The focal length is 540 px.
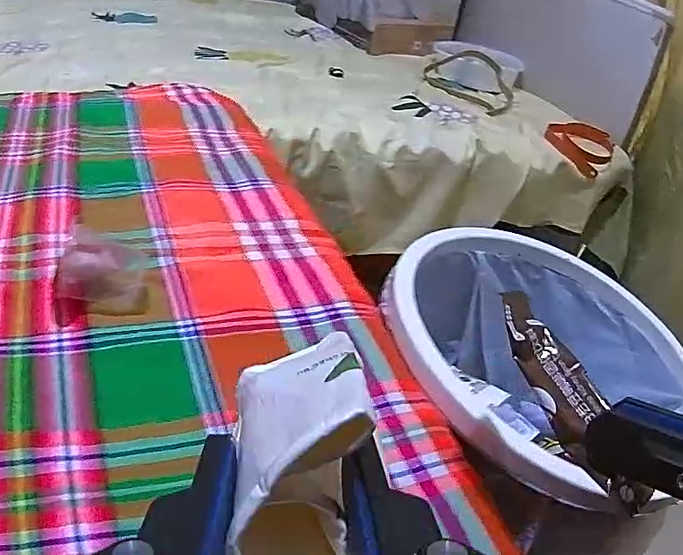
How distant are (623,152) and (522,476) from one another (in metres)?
1.046

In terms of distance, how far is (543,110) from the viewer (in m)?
1.148

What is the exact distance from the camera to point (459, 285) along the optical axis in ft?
1.348

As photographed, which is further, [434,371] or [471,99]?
[471,99]

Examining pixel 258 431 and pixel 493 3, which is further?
pixel 493 3

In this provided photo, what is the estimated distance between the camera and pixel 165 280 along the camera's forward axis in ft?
0.907

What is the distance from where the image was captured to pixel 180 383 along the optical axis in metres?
0.225

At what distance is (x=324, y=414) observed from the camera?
9.8 centimetres

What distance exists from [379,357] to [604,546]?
0.583 ft

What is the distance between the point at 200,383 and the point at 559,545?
207mm

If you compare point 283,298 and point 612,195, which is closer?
point 283,298

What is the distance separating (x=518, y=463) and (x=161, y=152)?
0.330m

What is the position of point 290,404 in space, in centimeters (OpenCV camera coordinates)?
(-1.0, 2.5, 10.6)

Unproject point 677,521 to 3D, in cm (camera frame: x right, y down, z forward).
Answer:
(70.8, 48.2, 88.4)

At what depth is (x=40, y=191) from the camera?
0.315m

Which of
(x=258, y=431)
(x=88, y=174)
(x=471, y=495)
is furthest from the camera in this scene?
(x=88, y=174)

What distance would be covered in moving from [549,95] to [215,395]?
1.290 m

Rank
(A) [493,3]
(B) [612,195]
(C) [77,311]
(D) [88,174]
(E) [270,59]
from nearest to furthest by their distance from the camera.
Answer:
1. (C) [77,311]
2. (D) [88,174]
3. (E) [270,59]
4. (B) [612,195]
5. (A) [493,3]

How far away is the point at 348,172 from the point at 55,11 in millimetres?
902

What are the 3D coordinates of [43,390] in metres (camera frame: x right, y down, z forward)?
(-0.123, 0.046, 0.199)

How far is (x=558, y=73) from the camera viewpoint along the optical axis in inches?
48.12

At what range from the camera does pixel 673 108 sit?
0.962 meters

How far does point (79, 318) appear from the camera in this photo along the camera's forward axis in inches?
9.37
